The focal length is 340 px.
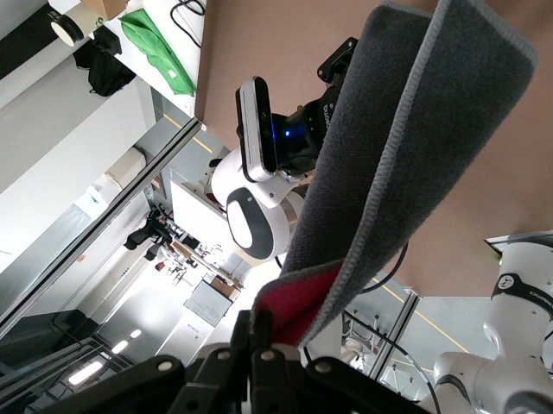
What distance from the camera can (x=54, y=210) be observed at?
2.63 meters

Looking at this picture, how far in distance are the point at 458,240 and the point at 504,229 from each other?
0.15 m

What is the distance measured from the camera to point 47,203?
248.4cm

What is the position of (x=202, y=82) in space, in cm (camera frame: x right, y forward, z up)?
(-24.3, 106.6, 40.4)

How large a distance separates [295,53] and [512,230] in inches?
26.16

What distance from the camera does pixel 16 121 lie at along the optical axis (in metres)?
2.10

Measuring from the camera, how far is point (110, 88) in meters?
2.30

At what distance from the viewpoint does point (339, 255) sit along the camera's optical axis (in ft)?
0.61

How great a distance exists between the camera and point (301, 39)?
27.98 inches

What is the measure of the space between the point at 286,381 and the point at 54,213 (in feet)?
10.32

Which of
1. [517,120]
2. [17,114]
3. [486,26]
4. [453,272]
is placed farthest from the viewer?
[17,114]

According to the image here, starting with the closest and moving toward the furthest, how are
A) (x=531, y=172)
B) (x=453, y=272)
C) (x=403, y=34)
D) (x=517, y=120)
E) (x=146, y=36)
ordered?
(x=403, y=34)
(x=517, y=120)
(x=531, y=172)
(x=146, y=36)
(x=453, y=272)

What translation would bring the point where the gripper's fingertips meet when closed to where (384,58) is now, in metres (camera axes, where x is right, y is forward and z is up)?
(0.071, 0.023, 0.144)

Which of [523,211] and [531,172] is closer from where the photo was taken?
[531,172]

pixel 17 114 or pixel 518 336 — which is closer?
pixel 518 336

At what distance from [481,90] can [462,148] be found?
28mm

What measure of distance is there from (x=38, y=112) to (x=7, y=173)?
1.448 feet

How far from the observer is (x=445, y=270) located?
113.3cm

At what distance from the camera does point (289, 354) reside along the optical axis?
0.417 ft

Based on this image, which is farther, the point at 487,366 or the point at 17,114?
the point at 17,114

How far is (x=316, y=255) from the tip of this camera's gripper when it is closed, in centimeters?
5.2

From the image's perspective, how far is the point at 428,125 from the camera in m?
0.16

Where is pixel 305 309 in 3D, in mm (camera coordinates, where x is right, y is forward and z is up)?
(13, 163, -49)

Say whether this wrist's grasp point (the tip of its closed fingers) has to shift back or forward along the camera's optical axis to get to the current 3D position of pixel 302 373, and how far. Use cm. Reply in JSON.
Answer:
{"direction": "back", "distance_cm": 5.0}

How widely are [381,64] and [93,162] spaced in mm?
2968

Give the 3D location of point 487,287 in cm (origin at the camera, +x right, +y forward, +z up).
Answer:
(66.9, 106.1, -25.4)

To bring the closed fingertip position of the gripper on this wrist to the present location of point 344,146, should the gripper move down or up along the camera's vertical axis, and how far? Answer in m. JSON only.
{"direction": "up", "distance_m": 0.095}
